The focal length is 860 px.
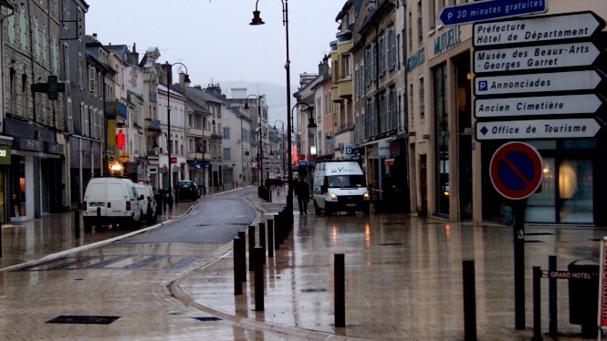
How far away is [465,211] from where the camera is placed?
107 feet

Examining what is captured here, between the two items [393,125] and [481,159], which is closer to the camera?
[481,159]

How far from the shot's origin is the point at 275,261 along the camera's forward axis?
18.7m

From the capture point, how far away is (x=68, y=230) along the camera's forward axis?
102 ft

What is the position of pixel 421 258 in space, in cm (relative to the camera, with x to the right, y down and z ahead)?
(250, 188, 1842)

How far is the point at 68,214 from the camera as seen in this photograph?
43536mm

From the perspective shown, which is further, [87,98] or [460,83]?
[87,98]

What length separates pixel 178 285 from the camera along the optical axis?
582 inches

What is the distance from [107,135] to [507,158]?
54428 mm

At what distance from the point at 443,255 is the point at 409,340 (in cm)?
970

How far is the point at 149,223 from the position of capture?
36.2 meters

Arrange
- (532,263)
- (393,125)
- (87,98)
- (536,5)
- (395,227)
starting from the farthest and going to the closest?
(87,98) → (393,125) → (395,227) → (532,263) → (536,5)

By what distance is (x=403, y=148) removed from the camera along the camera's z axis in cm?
4340

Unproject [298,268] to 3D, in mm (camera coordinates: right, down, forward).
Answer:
(-114, 1954, 17119)

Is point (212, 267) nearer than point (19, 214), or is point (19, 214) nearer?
point (212, 267)

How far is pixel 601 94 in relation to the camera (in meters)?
9.71

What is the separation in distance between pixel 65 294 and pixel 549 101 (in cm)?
821

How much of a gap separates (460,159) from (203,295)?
20.9 metres

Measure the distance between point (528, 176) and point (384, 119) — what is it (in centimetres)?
3967

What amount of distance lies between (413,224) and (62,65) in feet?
81.1

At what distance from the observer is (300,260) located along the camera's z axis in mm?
18794

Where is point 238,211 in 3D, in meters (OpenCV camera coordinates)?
(-3.42, 2.15, 45.24)

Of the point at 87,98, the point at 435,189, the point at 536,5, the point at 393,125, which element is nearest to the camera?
the point at 536,5
